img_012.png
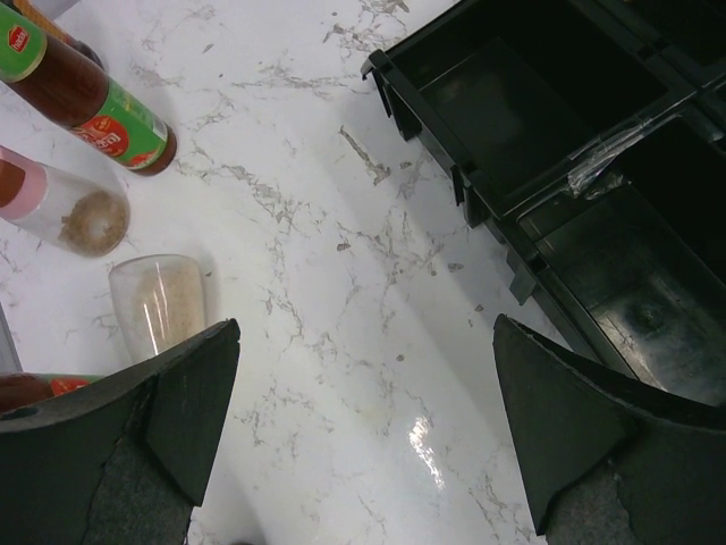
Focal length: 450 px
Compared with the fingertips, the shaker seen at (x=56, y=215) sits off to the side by 237 mm left.
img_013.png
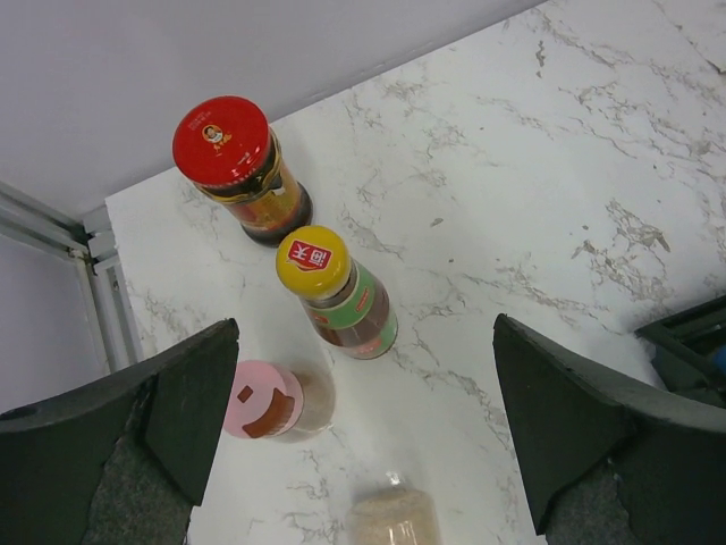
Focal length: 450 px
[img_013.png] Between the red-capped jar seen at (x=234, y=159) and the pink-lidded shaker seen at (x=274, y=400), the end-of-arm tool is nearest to the pink-lidded shaker.
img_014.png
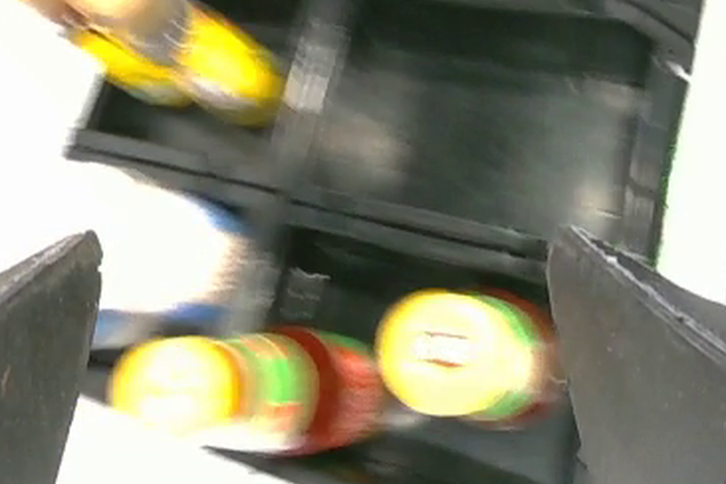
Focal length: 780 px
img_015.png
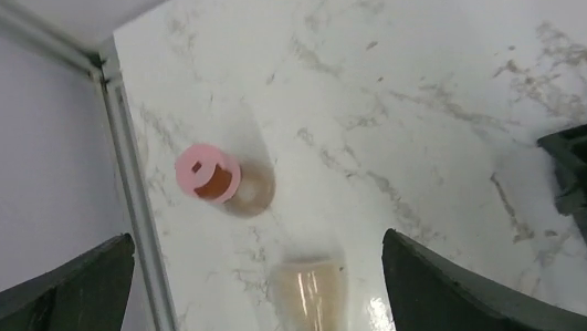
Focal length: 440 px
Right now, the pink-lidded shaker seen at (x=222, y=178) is 216 mm from the gripper tips.
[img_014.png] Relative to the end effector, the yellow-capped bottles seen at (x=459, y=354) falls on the right.
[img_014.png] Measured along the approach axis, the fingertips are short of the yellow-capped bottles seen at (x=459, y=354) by 12 mm.
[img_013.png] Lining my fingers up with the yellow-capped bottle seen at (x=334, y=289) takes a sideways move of 14 mm left.
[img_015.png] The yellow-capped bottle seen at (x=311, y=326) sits 250 mm from the gripper's fingertips.
